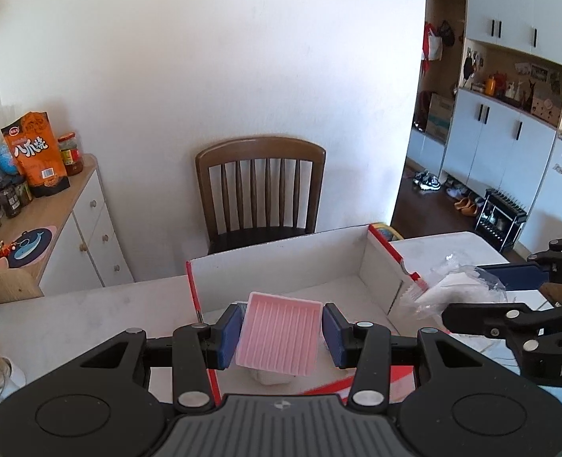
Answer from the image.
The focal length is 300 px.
Does the table at (86, 313) lie beyond 30 cm of the camera? Write 1 for yes and 0 for no.
1

how far is it the open box at (325, 277) to point (487, 179)
Use centimeters.
219.1 cm

Which is nearest the camera out of the chair at (261, 190) and the ridged tray at (279, 337)?
the ridged tray

Depth-wise, which is further back, point (165, 183) or the open box at (325, 277)?
point (165, 183)

